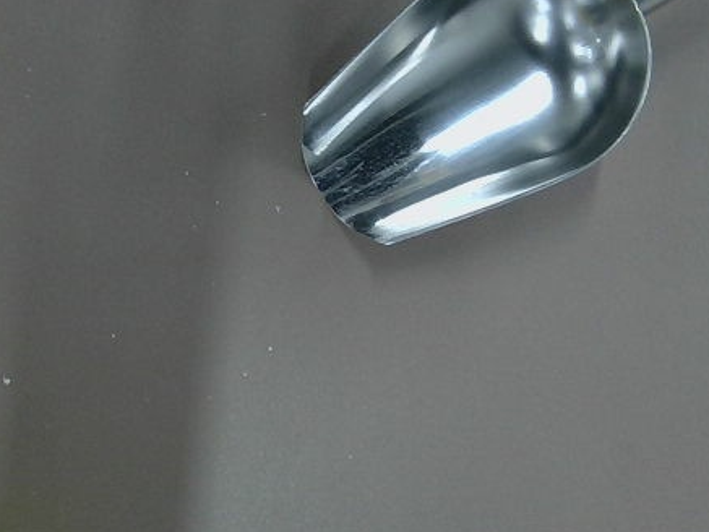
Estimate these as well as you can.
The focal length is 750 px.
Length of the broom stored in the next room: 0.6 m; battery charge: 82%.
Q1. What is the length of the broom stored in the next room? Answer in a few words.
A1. 0.6 m

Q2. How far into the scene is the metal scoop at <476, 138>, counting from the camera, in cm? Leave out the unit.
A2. 31.7

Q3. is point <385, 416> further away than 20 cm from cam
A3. yes

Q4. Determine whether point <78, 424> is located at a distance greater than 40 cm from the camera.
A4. no

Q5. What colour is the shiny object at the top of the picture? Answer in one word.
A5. Silver

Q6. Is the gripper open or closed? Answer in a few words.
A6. Can't tell; no gripper is visible.

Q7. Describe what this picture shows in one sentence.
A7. A shiny metal scoop lies on a plain grey-brown surface dotted with a few small pale specks.

